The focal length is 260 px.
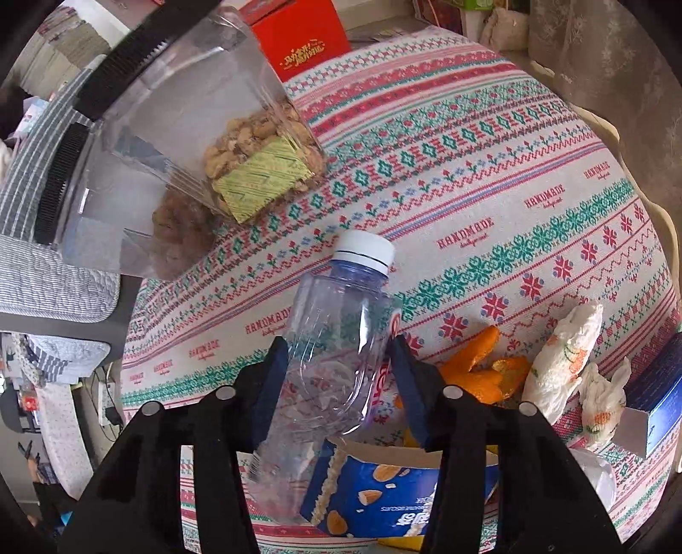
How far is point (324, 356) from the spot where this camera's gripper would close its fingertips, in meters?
0.014

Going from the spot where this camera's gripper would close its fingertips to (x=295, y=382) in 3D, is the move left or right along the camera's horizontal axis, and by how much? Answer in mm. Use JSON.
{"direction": "left", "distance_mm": 23}

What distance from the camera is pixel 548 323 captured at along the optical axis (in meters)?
0.121

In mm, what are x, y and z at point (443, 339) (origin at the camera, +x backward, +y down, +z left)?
(-142, 36, -60)

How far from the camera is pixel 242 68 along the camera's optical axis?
8.6cm

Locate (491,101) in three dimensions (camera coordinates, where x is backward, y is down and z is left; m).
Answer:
(-0.157, -0.149, -0.126)

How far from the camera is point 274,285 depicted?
181 mm

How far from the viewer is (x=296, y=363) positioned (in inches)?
4.69

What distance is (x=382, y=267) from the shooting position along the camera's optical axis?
131 millimetres

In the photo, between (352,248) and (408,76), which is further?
(408,76)

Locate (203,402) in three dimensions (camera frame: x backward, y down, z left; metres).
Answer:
(-0.070, 0.040, 0.045)

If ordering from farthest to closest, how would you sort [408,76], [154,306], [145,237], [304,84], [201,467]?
1. [154,306]
2. [304,84]
3. [408,76]
4. [145,237]
5. [201,467]

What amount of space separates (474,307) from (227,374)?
0.181 metres

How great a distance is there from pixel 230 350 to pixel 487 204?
0.210 m

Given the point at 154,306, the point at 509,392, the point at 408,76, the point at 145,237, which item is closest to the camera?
the point at 509,392

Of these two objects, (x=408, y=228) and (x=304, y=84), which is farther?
(x=304, y=84)

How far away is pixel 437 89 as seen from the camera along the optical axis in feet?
0.567

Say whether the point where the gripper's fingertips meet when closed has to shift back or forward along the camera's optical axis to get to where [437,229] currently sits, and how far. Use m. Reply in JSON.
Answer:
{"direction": "forward", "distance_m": 0.026}

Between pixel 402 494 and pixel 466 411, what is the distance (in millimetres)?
60

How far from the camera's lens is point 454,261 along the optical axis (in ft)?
0.486

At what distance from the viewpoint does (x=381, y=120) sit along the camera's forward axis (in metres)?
0.182

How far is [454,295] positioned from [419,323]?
2.7cm

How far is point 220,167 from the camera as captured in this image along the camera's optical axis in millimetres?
144

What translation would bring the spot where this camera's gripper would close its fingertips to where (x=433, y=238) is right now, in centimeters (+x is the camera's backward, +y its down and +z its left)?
(-2.6, -6.2, -5.6)

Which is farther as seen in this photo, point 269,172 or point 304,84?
point 304,84

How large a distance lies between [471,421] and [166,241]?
0.225 m

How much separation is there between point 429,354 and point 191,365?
0.192m
